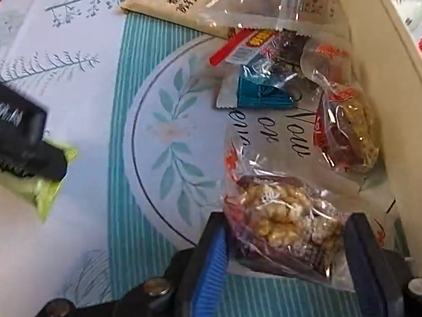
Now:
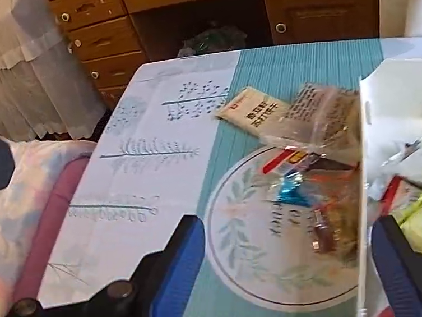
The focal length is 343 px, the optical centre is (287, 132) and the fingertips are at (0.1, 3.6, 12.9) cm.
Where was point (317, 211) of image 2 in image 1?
[312, 108]
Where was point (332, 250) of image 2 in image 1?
[356, 162]
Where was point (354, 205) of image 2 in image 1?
[366, 96]
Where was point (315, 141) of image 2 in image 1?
[286, 14]
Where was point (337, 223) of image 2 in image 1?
[358, 118]
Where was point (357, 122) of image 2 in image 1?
out of view
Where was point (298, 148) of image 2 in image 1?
[261, 26]
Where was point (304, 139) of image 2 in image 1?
[269, 12]
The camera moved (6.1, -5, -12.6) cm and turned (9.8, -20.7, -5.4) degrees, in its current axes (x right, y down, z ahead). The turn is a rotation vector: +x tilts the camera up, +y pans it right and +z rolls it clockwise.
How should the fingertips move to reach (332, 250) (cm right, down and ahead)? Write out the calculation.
Match in image 1: (356, 162)
Lens distortion: small
Without the rotation = (356, 162) rotated by (-9.8, 20.7, 5.4) degrees = (500, 247)
Shift in x = 500 − 332 = 168 px
Pixels from centre = 500 − 287 = 213 px
Depth = (focal length × move right − pixels from centre × move ahead) ÷ shift = (343 × 6.1 − 213 × (-12.6)) ÷ 168 = (2092.3 − (-2683.8)) ÷ 168 = 4776.1 ÷ 168 = 28.4 cm
Right of the camera ≈ 3.8 cm
Down from the camera ≈ 10.3 cm
From the fingertips = (right, down, depth) − fingertips = (3.8, 10.3, 28.4) − (0.1, 3.6, 12.9) = (3.7, 6.7, 15.5) cm
Between the fingers? no
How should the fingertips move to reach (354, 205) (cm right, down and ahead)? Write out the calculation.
Match in image 1: (366, 96)
Lens distortion: small
Without the rotation = (366, 96) rotated by (-9.8, 20.7, 5.4) degrees = (516, 170)
Shift in x = 516 − 354 = 162 px
Pixels from centre = 516 − 287 = 229 px
Depth = (focal length × move right − pixels from centre × move ahead) ÷ shift = (343 × 6.1 − 229 × (-12.6)) ÷ 162 = (2092.3 − (-2885.4)) ÷ 162 = 4977.7 ÷ 162 = 30.7 cm
Right of the camera ≈ 6.1 cm
Down from the camera ≈ 6.7 cm
From the fingertips = (right, down, depth) − fingertips = (6.1, 6.7, 30.7) − (0.1, 3.6, 12.9) = (6.0, 3.1, 17.8) cm
Between the fingers? no
